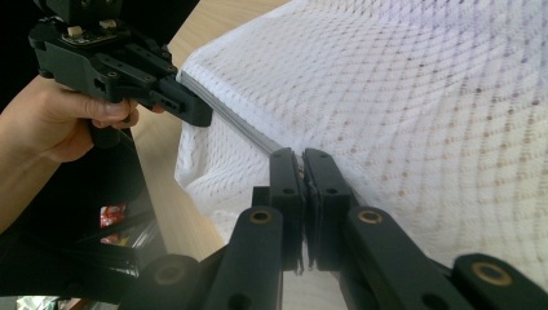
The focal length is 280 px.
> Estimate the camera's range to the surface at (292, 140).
12.3 cm.
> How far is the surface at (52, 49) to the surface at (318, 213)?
17.4 cm.
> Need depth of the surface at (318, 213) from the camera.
7.4 cm.
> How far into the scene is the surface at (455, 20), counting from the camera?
14.5 cm.
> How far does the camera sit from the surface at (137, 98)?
17.2 cm.
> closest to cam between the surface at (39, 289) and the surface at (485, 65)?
The surface at (485, 65).
